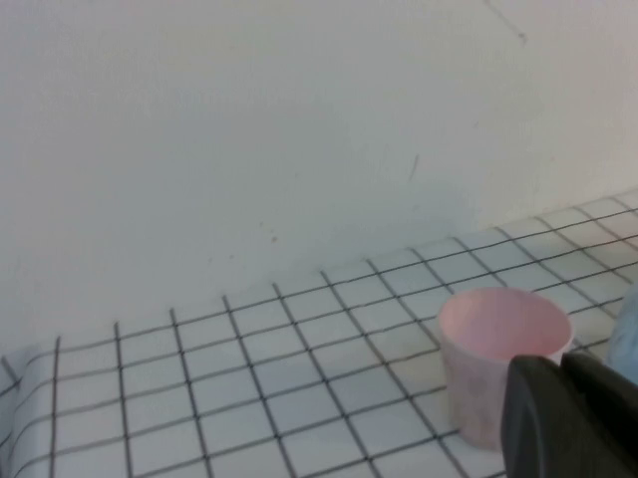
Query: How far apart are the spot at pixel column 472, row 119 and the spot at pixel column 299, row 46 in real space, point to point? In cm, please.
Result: roughly 20.1 centimetres
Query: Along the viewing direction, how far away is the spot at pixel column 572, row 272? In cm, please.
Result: 59.3 centimetres from the camera.
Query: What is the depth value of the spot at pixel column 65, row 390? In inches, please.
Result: 19.8 inches from the camera.
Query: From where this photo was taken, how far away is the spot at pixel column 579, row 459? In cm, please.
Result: Around 7.6 centimetres.
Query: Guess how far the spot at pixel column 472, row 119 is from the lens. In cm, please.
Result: It's roughly 61.1 centimetres from the lens.
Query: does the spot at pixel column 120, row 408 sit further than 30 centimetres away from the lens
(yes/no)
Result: Yes
